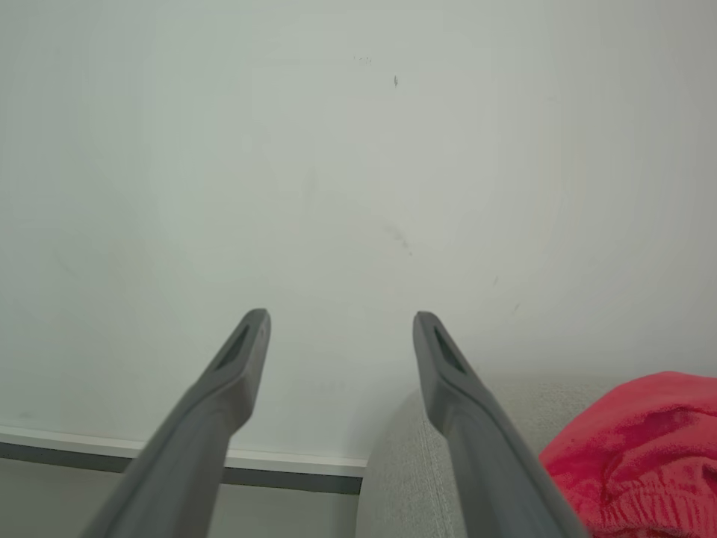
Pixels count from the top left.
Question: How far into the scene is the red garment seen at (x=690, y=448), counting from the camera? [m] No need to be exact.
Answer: 0.15 meters

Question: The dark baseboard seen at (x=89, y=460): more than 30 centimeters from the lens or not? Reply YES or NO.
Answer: YES

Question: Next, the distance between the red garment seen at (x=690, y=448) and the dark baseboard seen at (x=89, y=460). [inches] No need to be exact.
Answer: 28 inches

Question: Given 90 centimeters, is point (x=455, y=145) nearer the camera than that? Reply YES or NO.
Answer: YES

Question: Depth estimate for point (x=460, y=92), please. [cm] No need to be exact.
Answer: 37 centimeters

